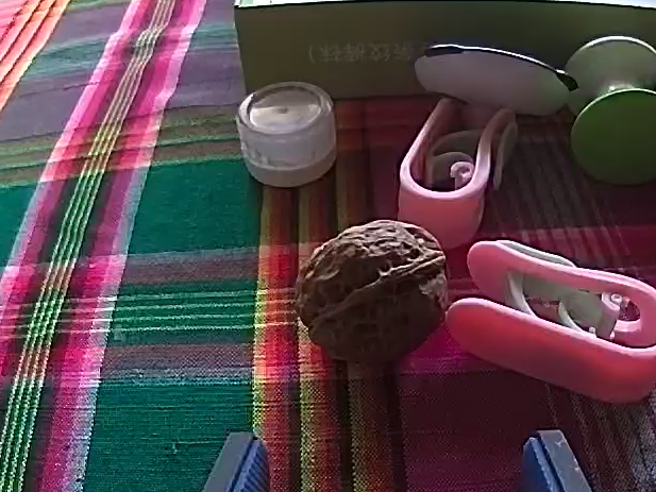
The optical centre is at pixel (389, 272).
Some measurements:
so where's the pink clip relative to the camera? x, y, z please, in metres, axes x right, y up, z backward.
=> (0.037, -0.007, -0.133)
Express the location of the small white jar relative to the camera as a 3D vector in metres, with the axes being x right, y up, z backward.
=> (-0.028, 0.040, -0.169)
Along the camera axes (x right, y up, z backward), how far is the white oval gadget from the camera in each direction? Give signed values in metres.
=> (0.027, 0.056, -0.170)
